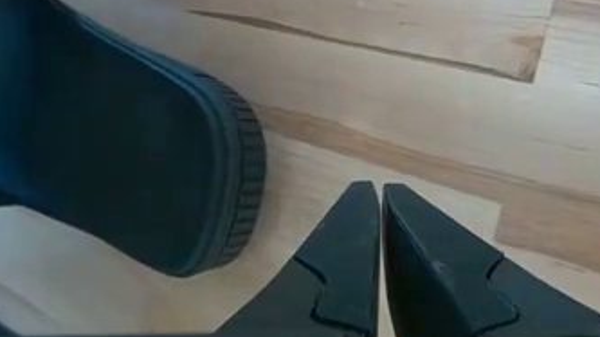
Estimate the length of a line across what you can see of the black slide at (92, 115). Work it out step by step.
Actual size ≈ 9.1 cm
Edge pixels: (56, 218), (121, 38)
Size in the image = √((121 − 56)² + (218 − 38)²) = 191 px
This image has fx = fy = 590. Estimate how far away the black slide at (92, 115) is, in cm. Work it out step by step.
Depth = focal length × actual size ÷ size in the image = 590 × 9.1 ÷ 191 = 28.1 cm
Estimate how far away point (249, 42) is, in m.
0.268
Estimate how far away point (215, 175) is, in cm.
22.7
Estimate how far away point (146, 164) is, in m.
0.247
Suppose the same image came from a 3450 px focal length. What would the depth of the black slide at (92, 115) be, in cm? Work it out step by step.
Depth = focal length × actual size ÷ size in the image = 3450 × 9.1 ÷ 191 = 164.4 cm
